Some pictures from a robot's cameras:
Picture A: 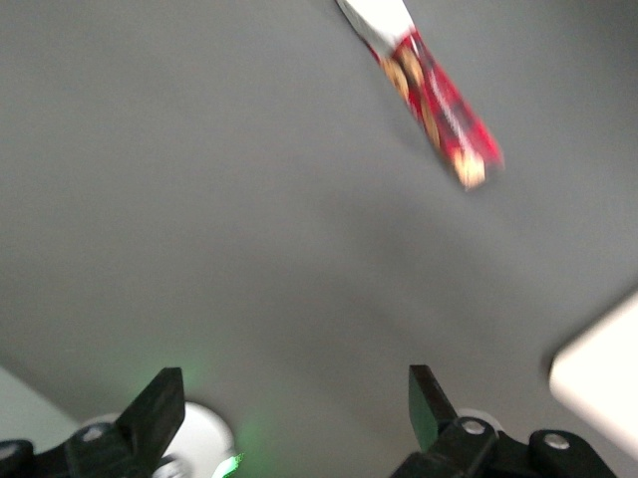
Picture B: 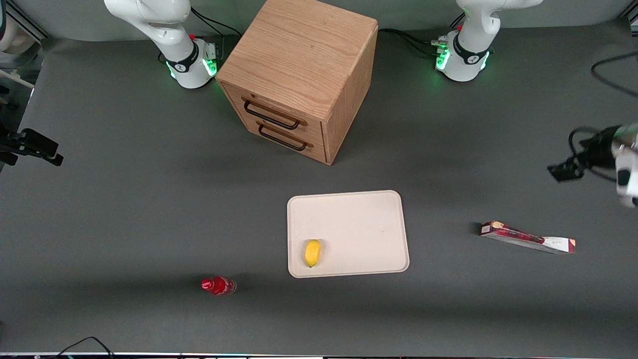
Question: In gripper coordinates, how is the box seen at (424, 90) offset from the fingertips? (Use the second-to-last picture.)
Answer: right by 11.8 cm; up by 16.9 cm; forward by 26.0 cm

